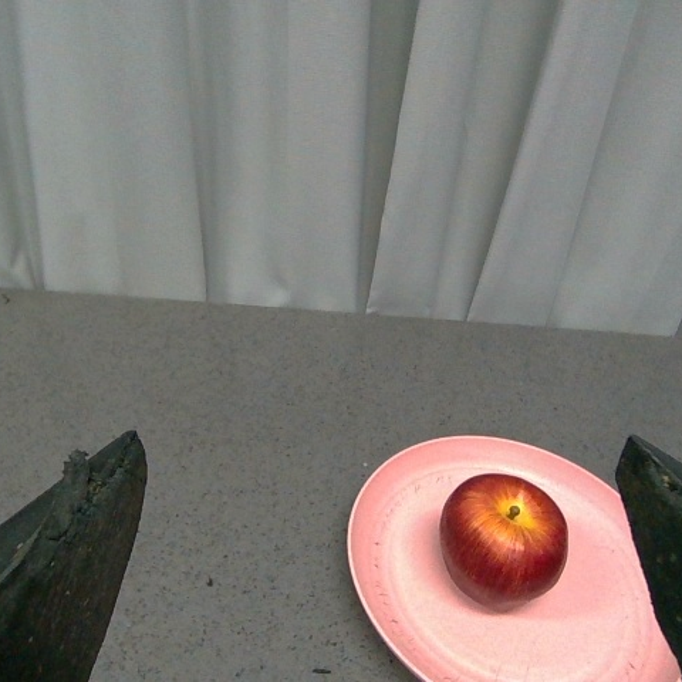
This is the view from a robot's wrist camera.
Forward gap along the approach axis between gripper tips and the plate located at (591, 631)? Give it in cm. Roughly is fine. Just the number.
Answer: 15
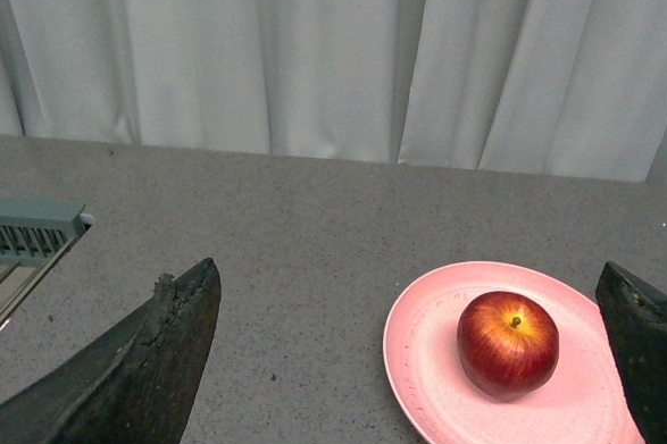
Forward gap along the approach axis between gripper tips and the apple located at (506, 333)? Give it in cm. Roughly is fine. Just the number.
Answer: 17
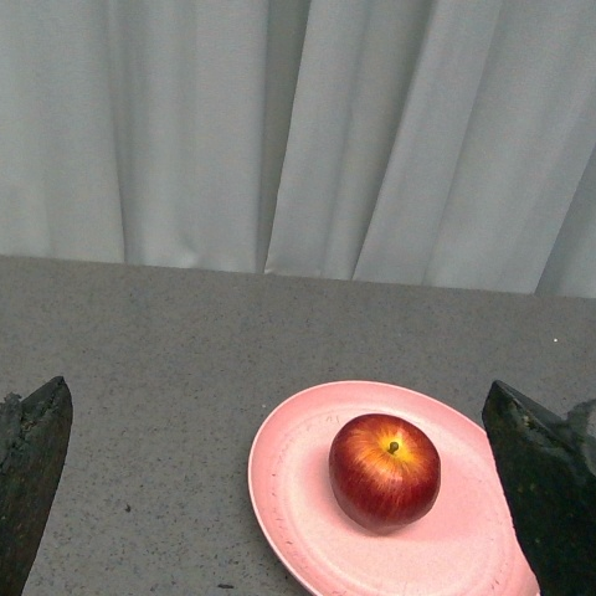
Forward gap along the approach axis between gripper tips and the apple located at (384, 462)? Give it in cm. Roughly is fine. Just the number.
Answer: 17
